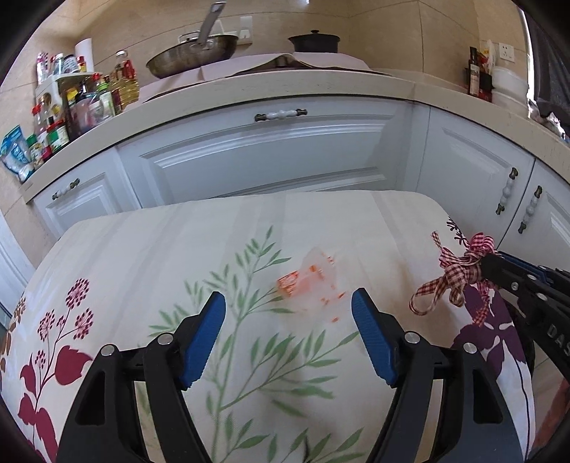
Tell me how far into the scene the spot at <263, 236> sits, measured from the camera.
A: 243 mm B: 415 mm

A

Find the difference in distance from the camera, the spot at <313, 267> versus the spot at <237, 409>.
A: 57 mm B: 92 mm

B

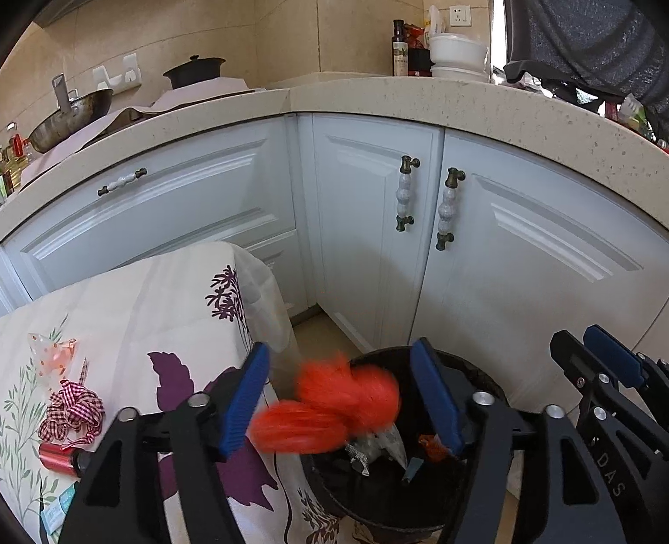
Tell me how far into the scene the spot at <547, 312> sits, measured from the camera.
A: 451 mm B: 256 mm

B

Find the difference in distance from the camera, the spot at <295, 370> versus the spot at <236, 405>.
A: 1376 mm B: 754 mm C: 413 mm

C

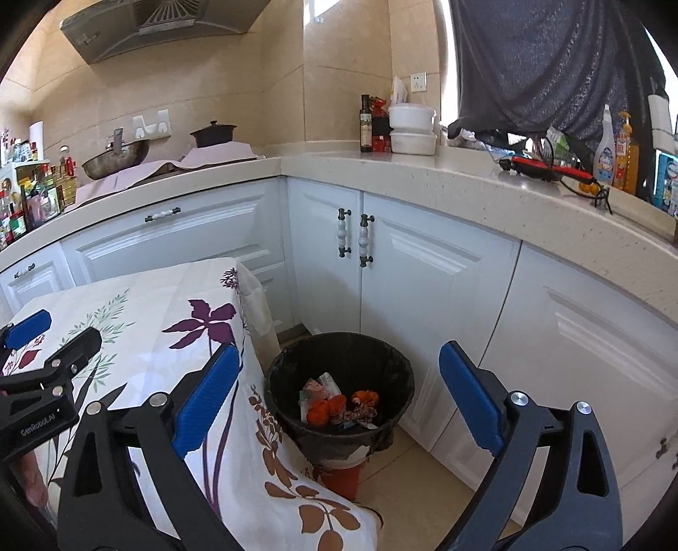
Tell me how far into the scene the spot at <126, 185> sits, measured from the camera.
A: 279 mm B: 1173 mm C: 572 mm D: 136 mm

C

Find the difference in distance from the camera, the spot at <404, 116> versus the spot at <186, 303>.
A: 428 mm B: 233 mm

A

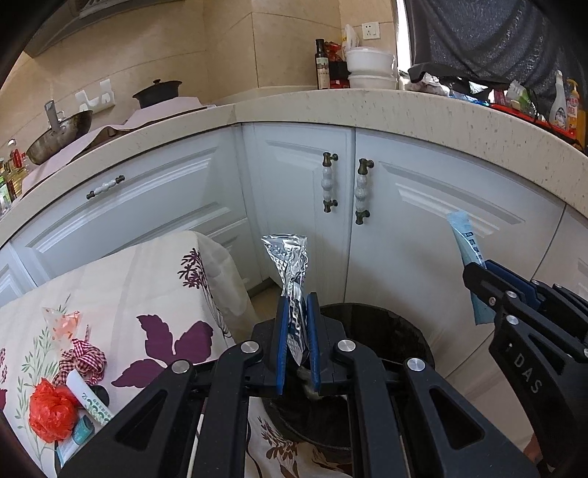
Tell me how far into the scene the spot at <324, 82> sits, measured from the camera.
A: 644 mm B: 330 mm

A

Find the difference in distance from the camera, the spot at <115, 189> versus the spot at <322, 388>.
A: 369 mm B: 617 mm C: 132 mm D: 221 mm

A

